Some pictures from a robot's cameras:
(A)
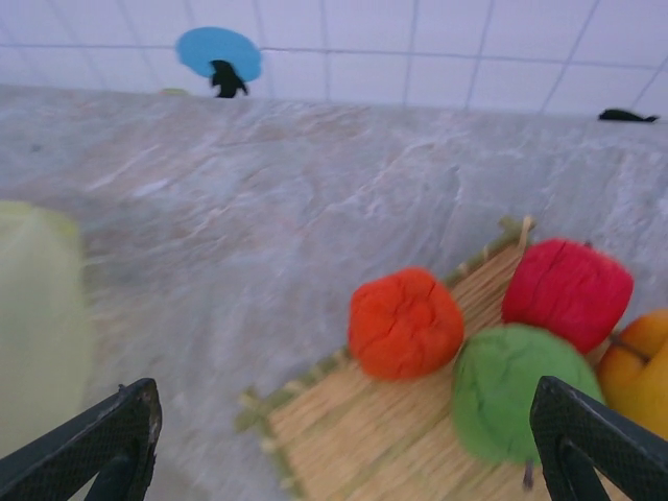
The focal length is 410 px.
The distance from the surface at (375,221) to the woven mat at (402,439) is 6.1 inches.
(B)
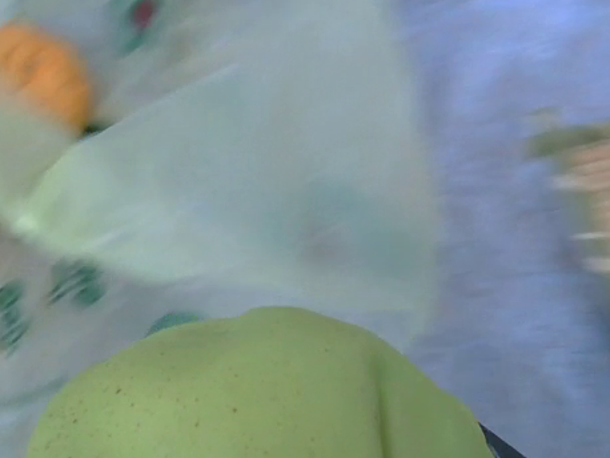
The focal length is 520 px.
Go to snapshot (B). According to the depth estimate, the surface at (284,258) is 8.9 inches from the camera.
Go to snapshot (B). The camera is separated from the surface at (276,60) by 11.6 inches.
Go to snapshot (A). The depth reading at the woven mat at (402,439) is 8.8 inches.
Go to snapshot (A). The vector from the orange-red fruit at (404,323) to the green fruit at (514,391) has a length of 2.3 inches.
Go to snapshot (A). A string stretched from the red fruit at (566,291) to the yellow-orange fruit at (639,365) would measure 1.7 inches.
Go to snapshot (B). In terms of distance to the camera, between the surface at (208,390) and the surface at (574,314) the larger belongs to the surface at (574,314).
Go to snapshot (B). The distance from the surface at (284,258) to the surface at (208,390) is 6.3 inches.
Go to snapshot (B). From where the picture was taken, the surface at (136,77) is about 12.1 inches away.
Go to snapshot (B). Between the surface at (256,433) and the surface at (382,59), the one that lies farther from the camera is the surface at (382,59).
